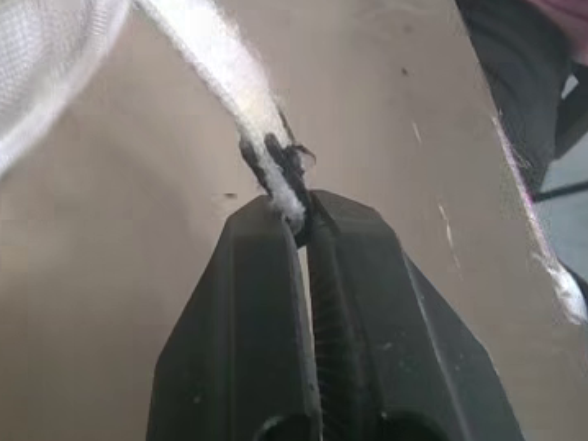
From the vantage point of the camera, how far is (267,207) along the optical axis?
91 millimetres

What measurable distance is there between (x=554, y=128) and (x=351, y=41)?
0.625 m

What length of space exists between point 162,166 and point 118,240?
2.2cm

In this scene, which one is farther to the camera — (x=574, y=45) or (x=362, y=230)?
(x=574, y=45)

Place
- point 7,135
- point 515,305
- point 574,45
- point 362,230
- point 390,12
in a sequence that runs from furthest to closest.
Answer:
point 574,45 → point 390,12 → point 515,305 → point 7,135 → point 362,230

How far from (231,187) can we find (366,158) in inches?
1.64

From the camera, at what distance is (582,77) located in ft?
2.628

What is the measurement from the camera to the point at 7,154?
0.386ft

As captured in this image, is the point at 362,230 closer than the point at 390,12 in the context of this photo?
Yes

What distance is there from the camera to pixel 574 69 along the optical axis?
0.837m

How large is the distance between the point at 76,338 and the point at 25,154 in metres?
0.038

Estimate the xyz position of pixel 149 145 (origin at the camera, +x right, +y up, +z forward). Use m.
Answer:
(-0.031, 0.016, 0.138)

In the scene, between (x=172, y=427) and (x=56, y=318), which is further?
(x=56, y=318)

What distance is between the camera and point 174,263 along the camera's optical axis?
12.5 centimetres

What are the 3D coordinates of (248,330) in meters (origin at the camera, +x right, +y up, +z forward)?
(-0.005, -0.011, 0.066)

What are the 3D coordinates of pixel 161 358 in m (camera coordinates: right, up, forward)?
(-0.014, -0.015, 0.069)

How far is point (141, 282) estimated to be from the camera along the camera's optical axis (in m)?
0.119

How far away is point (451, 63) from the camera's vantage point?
213 mm

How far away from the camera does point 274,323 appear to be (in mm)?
67

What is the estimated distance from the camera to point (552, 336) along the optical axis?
15.8 centimetres

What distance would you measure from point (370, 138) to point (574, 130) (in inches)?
28.76

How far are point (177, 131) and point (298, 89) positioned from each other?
0.041m

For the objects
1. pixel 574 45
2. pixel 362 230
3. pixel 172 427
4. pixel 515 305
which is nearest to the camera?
pixel 172 427
